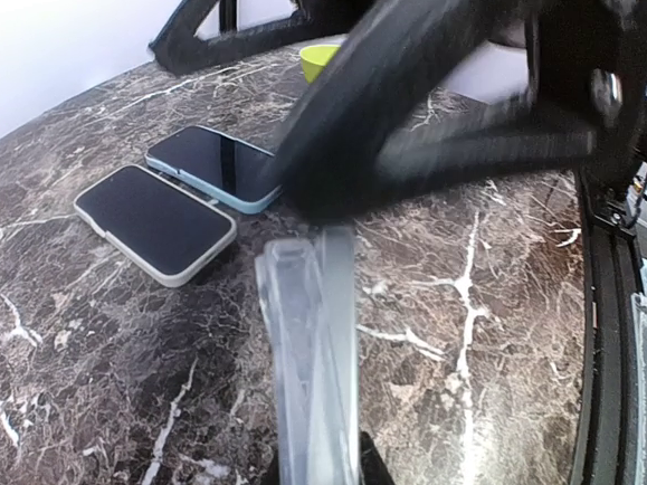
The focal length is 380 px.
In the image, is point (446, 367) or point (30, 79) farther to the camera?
point (30, 79)

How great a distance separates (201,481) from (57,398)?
0.105m

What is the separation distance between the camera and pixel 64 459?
0.156m

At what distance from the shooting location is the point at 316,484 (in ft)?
0.207

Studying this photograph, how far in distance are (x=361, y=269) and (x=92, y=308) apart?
0.646 ft

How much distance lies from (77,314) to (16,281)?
3.01 inches

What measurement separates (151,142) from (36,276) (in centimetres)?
20.2

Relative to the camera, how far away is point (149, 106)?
453mm

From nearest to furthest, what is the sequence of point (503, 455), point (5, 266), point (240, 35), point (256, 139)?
point (240, 35), point (503, 455), point (5, 266), point (256, 139)

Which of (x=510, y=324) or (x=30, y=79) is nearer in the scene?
(x=510, y=324)

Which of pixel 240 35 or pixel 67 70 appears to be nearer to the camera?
pixel 240 35

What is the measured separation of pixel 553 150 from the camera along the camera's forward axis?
0.063 m

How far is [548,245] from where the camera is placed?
32.2cm

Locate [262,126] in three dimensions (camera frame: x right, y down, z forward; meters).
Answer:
(-0.070, -0.133, 0.425)

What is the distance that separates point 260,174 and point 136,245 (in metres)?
0.126

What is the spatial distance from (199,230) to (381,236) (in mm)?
144

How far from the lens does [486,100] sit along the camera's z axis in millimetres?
607

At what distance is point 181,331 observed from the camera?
0.229m

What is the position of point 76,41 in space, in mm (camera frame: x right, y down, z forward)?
(-393, -321, 466)

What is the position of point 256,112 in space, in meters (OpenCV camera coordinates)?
(-0.082, -0.161, 0.451)

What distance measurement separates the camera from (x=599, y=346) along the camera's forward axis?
0.243 meters

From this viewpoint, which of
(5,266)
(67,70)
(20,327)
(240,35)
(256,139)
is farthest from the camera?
(67,70)

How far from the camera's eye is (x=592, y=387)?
0.216 metres
